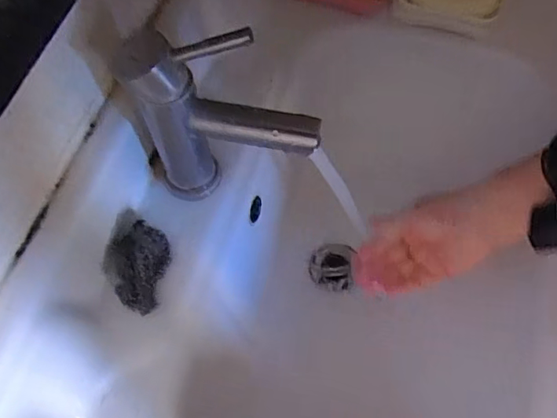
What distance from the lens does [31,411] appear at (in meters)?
0.379

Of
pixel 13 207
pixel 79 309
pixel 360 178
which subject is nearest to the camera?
pixel 13 207

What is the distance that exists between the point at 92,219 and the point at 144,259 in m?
0.058

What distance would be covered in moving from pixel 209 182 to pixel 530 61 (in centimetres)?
37.3

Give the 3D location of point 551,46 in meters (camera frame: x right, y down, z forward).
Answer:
(0.295, -0.175, 0.556)

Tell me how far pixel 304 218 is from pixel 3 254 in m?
0.327

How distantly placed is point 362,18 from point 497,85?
168 mm

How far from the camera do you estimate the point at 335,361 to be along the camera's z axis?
53.3cm

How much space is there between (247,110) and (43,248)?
19.4 cm

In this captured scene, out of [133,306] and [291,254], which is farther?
[291,254]

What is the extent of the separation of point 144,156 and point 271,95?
0.185 m

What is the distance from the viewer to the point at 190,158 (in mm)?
465

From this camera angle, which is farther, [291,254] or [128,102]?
[291,254]

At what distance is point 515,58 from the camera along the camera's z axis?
1.850 feet

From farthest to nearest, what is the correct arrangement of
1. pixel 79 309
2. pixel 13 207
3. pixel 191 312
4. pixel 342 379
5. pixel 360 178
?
pixel 360 178 → pixel 342 379 → pixel 191 312 → pixel 79 309 → pixel 13 207

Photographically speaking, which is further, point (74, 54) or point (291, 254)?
point (291, 254)

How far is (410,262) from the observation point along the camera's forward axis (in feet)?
1.664

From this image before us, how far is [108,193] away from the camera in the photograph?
0.459 meters

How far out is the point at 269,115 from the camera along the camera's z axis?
0.401 meters

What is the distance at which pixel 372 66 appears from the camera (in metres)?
0.585

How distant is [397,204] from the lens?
1.907 feet

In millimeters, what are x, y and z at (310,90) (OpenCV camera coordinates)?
(37, -138, 599)

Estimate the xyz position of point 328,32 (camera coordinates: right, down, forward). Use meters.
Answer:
(0.058, -0.202, 0.591)
